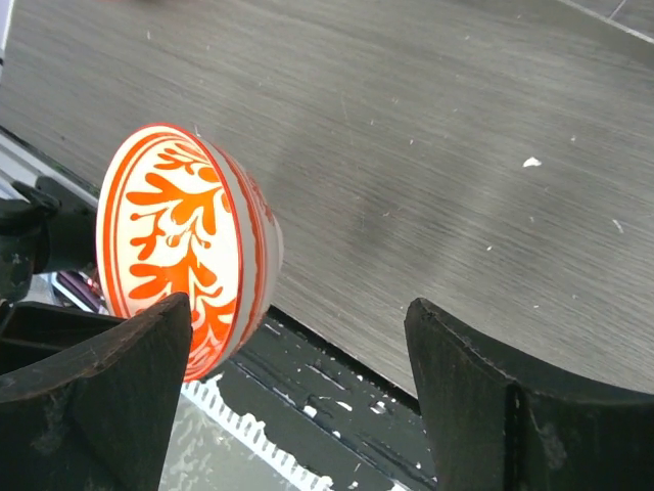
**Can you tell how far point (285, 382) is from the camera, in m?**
Estimated at 0.387 m.

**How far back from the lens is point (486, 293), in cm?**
Maybe 31.7 cm.

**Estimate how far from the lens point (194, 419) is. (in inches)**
I'd say 17.0 in.

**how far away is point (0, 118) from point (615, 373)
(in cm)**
Approximately 68.2 cm.

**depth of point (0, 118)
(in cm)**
Approximately 52.8 cm.

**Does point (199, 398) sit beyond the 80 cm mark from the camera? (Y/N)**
N

